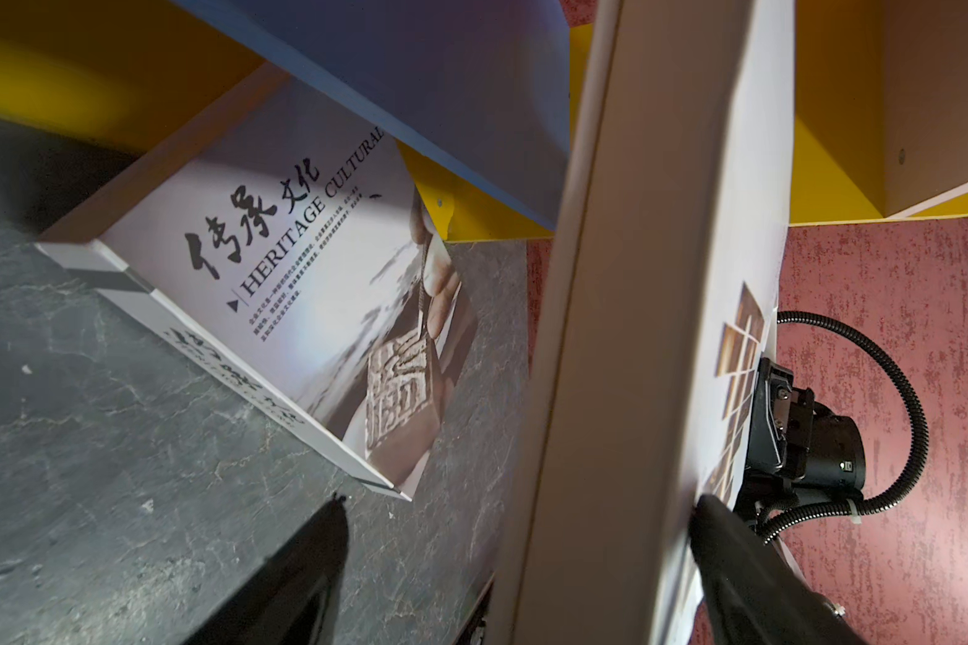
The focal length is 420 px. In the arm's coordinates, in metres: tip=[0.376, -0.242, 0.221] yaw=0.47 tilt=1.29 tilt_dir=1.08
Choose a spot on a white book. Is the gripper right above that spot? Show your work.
White book: at (261, 242)
Going straight down, the gripper lands at: (23, 441)
Error right in the picture ~ 0.055 m
Error up in the picture ~ 0.082 m
Picture right, in the arm's axes = (cos(yaw), sin(yaw)) = (cos(0.47), sin(0.47)) = (0.892, 0.453)
Picture up, in the arm's axes = (-sin(yaw), cos(yaw)) = (-0.453, 0.892)
Move = error right * picture right + error up * picture up = 0.055 * (0.892, 0.453) + 0.082 * (-0.453, 0.892) = (0.012, 0.098) m
New position = tip + move = (0.376, -0.242) + (0.012, 0.098) = (0.388, -0.144) m
Length of the move = sqrt(0.012**2 + 0.098**2) = 0.099 m
Lined up (within 0.02 m)? 0.099 >= 0.02, so no
